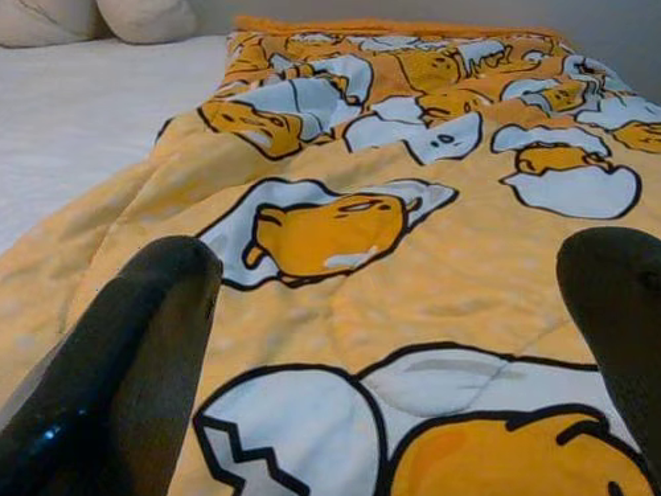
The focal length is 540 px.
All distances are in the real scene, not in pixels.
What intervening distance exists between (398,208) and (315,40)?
79.0cm

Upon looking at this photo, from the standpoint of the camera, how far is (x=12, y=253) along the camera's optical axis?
366 millimetres

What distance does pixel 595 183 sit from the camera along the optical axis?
1.666 ft

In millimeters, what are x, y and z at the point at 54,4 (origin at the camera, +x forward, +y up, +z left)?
(1210, 547, 619)

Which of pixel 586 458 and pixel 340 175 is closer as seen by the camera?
pixel 586 458

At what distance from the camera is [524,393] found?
30.4 centimetres

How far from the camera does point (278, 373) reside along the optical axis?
32.1 cm

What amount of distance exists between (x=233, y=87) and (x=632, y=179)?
0.532m

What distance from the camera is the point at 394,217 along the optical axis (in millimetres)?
464

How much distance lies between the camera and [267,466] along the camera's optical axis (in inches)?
11.28

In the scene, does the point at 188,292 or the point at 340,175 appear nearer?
the point at 188,292

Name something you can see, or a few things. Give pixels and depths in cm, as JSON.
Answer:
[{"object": "blanket", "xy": [366, 229], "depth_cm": 45.0}]

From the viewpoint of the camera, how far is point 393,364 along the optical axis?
32.5cm

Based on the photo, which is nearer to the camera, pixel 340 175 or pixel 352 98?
pixel 340 175

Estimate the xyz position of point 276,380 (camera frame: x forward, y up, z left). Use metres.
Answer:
(0.318, -0.076, 0.031)

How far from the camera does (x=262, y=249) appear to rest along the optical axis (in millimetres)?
411

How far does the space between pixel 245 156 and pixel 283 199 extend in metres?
0.066

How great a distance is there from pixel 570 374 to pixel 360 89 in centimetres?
56.6
